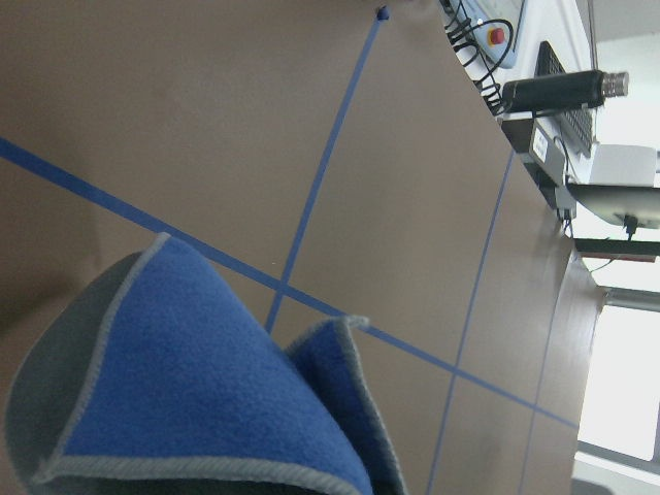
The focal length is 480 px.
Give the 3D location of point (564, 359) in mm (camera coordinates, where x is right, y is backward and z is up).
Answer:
(505, -1035, -235)

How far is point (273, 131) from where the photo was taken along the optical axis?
1.438ft

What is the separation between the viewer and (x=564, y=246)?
3.389ft

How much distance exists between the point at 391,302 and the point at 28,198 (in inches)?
15.43

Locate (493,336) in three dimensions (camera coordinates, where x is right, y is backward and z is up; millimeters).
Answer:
(264, -779, -140)

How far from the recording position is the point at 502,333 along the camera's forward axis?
80.5cm

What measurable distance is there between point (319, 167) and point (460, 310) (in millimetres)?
340

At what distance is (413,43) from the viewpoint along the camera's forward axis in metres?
0.599

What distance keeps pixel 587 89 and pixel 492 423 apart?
25.67 inches

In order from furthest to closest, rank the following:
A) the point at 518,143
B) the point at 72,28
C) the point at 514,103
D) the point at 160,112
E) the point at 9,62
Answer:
the point at 514,103 → the point at 518,143 → the point at 160,112 → the point at 72,28 → the point at 9,62

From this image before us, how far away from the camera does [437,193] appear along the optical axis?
0.648 m

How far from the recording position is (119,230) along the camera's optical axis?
336 mm

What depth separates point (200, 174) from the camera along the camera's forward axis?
38.3 centimetres

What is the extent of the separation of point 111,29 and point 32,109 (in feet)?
0.267

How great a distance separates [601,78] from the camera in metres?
0.926

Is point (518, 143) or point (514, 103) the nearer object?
point (518, 143)

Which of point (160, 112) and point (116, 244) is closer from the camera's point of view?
point (116, 244)

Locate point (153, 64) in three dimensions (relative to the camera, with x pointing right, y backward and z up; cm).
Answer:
(-13.1, -35.3, 13.7)

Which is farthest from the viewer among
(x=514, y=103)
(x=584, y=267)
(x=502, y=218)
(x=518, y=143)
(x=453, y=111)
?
(x=584, y=267)

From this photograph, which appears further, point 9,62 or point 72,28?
point 72,28

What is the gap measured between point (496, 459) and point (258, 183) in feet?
2.104

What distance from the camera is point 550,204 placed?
3.279 feet

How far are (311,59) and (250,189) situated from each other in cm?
15.4
